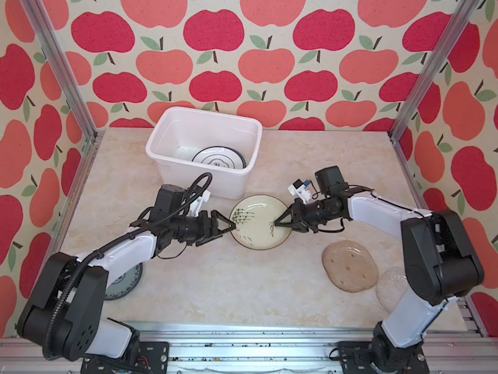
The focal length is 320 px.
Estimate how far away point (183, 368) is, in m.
0.744
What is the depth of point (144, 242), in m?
0.627
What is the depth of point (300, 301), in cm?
84.4
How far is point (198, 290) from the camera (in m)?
0.862
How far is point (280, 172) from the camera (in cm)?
111.5
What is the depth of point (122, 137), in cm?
122.4
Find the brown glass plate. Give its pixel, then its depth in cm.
(349, 264), 90.8 cm
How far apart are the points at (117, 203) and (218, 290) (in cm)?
43.3
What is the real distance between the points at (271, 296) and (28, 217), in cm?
70.7
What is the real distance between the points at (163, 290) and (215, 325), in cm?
16.7
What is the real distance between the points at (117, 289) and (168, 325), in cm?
29.6
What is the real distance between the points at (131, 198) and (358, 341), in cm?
76.5
